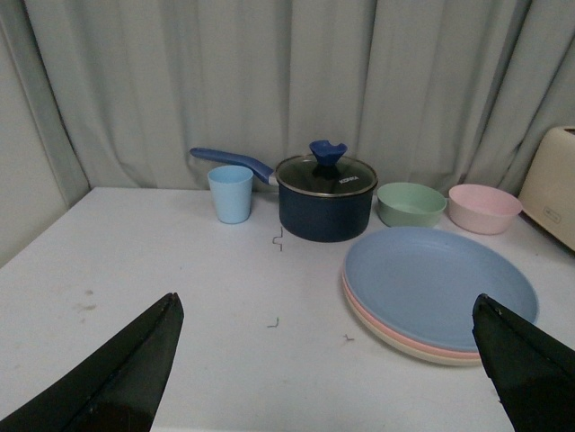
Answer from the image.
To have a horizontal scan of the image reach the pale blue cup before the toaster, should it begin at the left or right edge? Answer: left
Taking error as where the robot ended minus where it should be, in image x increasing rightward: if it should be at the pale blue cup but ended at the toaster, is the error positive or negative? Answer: positive
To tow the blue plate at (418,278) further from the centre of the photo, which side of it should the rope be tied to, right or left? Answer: right
